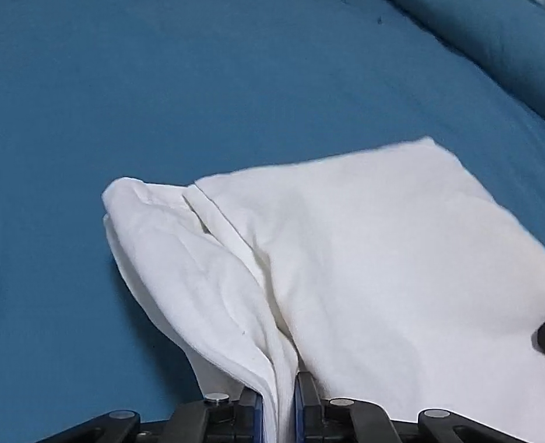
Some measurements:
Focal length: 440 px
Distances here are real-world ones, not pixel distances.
Please give distance of the spot at pixel (506, 153) from the spot at pixel (201, 97). Round it. Tell me briefly. Answer: ~15 inches
Depth-wise, the spot at pixel (534, 76) or the spot at pixel (240, 57): which comes first? Answer in a sentence. Answer: The spot at pixel (240, 57) sits closer.
Tell me whether the spot at pixel (214, 368) is closer to the camera than the spot at pixel (162, 37). Write 1 for yes and 0 for no. Answer: 1
